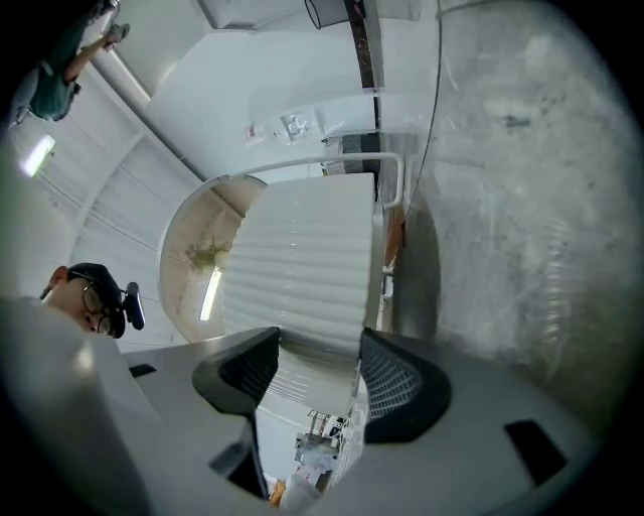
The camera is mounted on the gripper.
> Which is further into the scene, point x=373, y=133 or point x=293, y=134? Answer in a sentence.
That would be point x=293, y=134.
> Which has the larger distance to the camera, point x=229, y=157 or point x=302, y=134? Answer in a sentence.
That would be point x=229, y=157.
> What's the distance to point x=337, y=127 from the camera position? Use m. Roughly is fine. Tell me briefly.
0.96 metres, roughly.
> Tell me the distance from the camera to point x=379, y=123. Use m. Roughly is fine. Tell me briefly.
0.76 metres.
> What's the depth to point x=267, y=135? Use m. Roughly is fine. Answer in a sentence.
The camera is 1.12 metres from point x=267, y=135.
